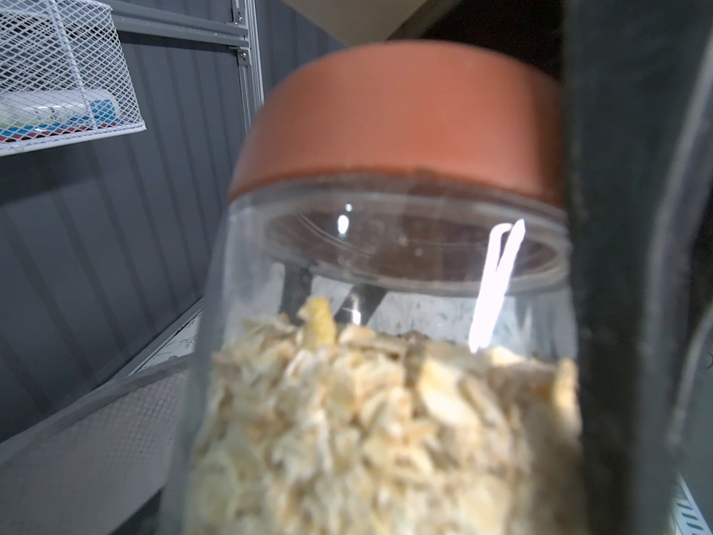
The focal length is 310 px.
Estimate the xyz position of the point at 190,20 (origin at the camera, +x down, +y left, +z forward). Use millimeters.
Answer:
(-380, 271, 526)

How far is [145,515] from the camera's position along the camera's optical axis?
0.076 metres

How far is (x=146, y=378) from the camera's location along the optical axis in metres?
0.178

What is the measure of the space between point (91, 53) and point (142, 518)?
15.74 inches

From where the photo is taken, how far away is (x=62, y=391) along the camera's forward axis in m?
0.462

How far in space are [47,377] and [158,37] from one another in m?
0.480

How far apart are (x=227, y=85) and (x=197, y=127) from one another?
11.8 cm

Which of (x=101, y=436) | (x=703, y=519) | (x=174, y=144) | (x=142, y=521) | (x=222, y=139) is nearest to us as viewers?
(x=142, y=521)

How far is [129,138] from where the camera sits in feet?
1.584

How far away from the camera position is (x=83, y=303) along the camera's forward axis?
463 millimetres

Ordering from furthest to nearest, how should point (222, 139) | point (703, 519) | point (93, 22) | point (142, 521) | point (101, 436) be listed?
point (222, 139), point (703, 519), point (93, 22), point (101, 436), point (142, 521)

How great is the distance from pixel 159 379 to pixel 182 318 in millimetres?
509

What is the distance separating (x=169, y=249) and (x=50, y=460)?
1.620ft

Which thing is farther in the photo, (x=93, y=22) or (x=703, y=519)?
(x=703, y=519)

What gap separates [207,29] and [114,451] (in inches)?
25.00

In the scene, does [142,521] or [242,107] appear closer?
[142,521]

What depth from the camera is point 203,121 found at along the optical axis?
1.990 feet

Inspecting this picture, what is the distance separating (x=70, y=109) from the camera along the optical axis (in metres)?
0.320

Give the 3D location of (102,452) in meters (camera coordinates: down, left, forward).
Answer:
(0.089, 0.129, 0.168)

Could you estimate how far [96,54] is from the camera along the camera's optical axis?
31.8cm

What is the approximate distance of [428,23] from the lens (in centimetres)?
6.0

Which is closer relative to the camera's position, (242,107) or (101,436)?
(101,436)

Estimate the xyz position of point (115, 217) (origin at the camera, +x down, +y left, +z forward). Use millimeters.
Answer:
(-69, 354, 484)
